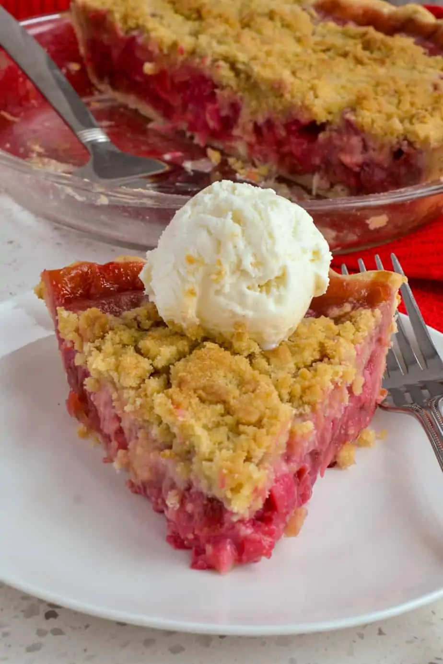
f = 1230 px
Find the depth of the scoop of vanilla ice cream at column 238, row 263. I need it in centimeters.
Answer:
roughly 36.7 centimeters
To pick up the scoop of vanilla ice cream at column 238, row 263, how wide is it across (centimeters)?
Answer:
roughly 5.6 centimeters
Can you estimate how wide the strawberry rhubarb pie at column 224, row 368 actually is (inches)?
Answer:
roughly 4.5 inches
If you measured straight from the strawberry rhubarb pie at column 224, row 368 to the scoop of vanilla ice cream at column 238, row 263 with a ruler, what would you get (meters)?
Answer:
roughly 0.032 meters
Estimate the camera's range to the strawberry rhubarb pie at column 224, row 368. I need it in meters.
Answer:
roughly 0.364 meters
